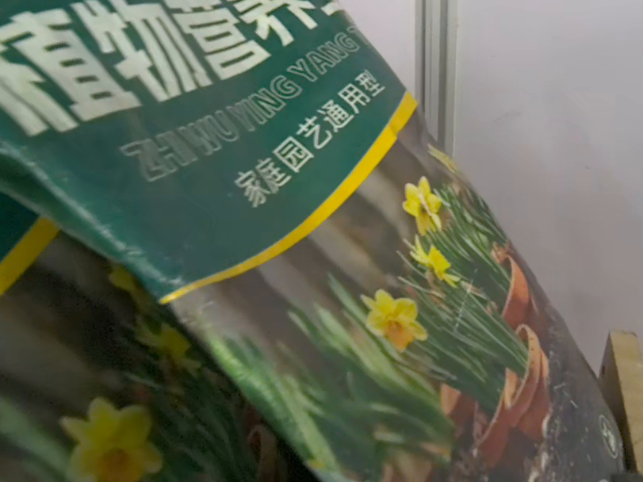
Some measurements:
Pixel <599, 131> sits 14.8 in from the camera.
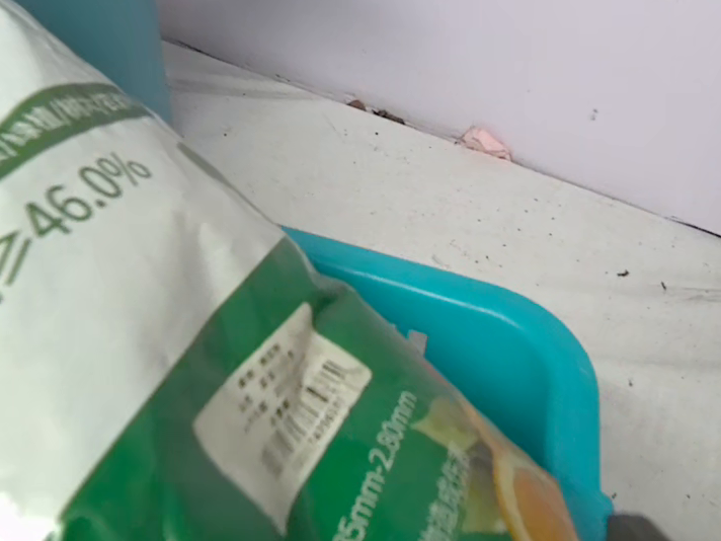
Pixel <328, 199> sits 17.5 in from the camera.
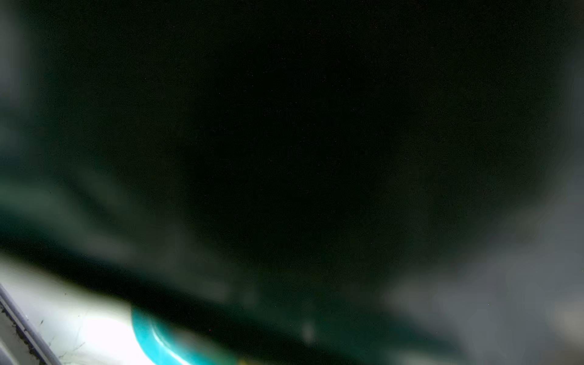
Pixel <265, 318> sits 2.8 in from the camera.
